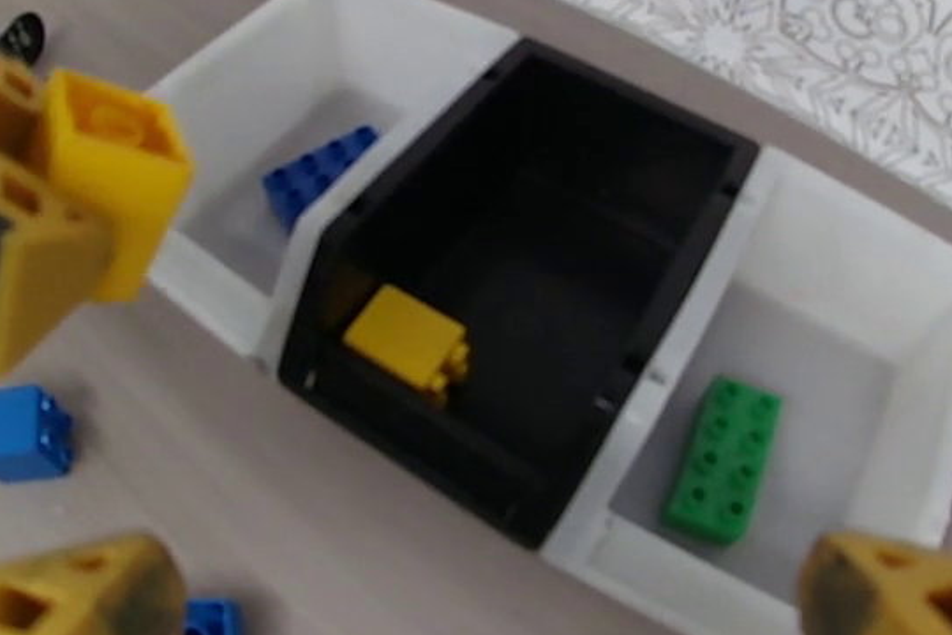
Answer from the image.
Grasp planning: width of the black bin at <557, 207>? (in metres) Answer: Something like 0.117 m.
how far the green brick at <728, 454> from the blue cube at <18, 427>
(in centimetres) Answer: Somewhere around 29.1 cm.
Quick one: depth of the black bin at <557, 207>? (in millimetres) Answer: 368 mm from the camera.
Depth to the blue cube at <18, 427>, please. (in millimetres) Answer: I'd estimate 246 mm.
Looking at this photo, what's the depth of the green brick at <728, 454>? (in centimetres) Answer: Close to 26.9 cm.
